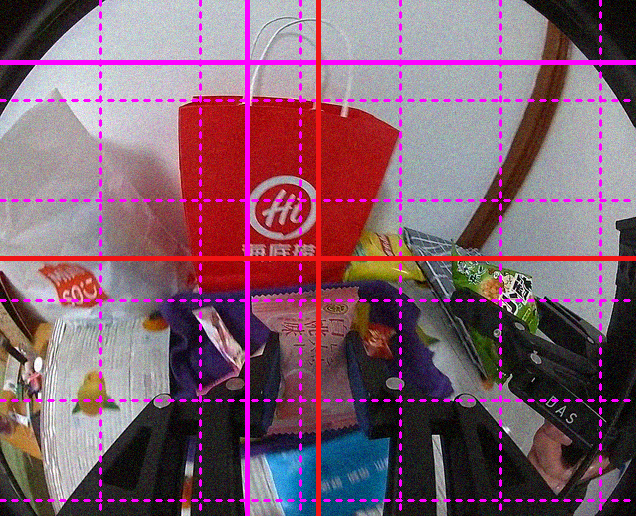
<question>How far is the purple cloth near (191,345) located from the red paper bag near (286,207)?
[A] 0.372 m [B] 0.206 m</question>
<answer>B</answer>
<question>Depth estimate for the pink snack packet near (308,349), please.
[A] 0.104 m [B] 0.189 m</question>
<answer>A</answer>
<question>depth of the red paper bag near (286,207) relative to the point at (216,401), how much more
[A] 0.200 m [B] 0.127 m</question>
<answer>A</answer>
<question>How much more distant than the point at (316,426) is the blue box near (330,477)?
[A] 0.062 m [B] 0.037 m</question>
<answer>A</answer>
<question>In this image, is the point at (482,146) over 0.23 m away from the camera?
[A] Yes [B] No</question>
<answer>A</answer>
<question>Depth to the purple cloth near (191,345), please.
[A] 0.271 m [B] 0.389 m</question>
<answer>A</answer>
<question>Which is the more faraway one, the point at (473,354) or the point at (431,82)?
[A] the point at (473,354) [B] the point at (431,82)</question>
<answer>A</answer>
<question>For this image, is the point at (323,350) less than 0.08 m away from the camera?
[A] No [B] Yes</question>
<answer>A</answer>
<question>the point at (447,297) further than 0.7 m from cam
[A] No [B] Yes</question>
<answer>A</answer>
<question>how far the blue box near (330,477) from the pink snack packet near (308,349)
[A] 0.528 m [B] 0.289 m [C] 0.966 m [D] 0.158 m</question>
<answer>D</answer>
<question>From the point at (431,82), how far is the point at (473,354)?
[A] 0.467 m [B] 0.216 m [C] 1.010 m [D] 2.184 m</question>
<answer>A</answer>
